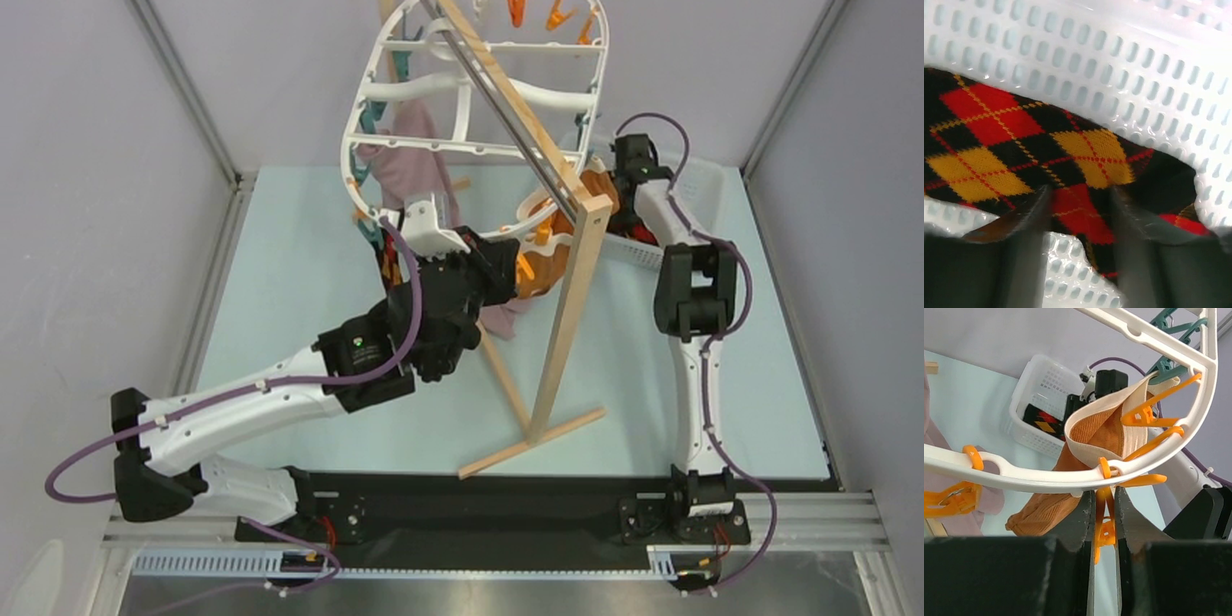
- Where along the depth axis is the hanging orange clip at (x=1106, y=529), counting from the camera? (in mm) No need to be exact. Return JSON.
- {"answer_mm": 148}
